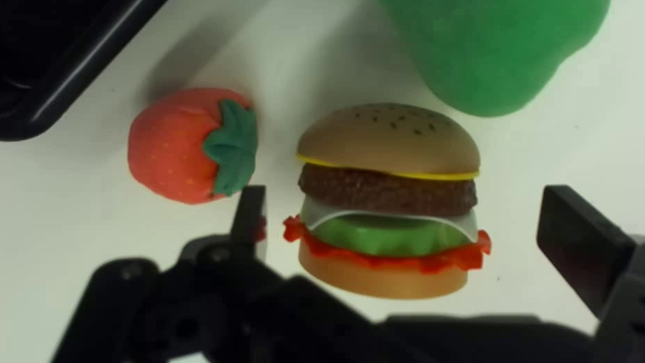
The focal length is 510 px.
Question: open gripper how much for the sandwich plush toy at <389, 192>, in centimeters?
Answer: It's about 5.6 centimeters across.

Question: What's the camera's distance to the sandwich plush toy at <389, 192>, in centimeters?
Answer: It's roughly 15.7 centimeters from the lens.

